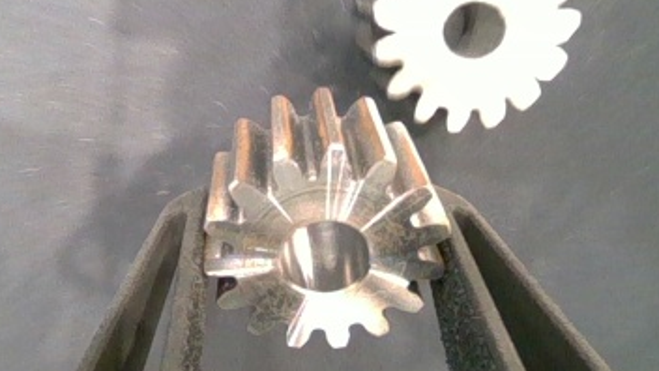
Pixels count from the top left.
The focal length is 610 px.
Can you estimate how far the smaller gear seen at column 324, row 240 is from the spot at pixel column 502, row 334 (inches)? Answer in JSON. -> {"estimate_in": 1.3}
Which of these two is further from the camera: the smaller gear seen at column 324, row 240, the spot at pixel column 528, row 49? Answer in JSON. -> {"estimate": "spot at pixel column 528, row 49"}
Looking at this photo, is the spot at pixel column 266, row 207 or the spot at pixel column 470, row 92 farther from where the picture was taken? Answer in JSON. -> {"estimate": "spot at pixel column 470, row 92"}
Taking depth into account, what's the distance between the spot at pixel column 266, row 207 and the spot at pixel column 470, row 92 (inches)? Answer in JSON. -> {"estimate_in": 3.2}
Note to self: check how much farther the spot at pixel column 2, row 231 is from the camera than the spot at pixel column 347, row 130. (Unit: inches) Answer in JSON. -> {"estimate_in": 3.1}
how far is it the spot at pixel column 528, row 49 to the spot at pixel column 2, row 231
(Unit: inches) Answer in JSON. -> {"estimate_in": 6.5}
